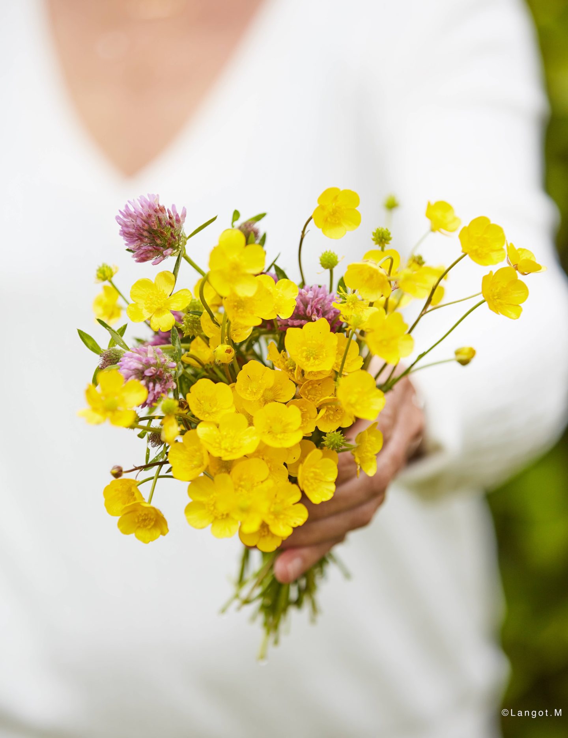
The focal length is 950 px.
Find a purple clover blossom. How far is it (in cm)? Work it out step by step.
Pixel: (151, 229)
Edges: (124, 206), (179, 252)
Size in pixels = √((179 - 124)² + (252 - 206)²) = 72 px
Physical size ≈ 3.0 cm
Depth = focal length · physical size / size in pixels = 950 · 3.0 / 72 = 39.6 cm
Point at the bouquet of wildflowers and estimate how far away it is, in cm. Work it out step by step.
Pixel: (267, 372)
Edges: (116, 516), (448, 206)
Size in pixels = √((448 - 116)² + (516 - 206)²) = 454 px
Physical size ≈ 19.1 cm
Depth = focal length · physical size / size in pixels = 950 · 19.1 / 454 = 40.0 cm
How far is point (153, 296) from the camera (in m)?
0.406
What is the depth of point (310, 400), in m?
0.408
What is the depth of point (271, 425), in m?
0.385
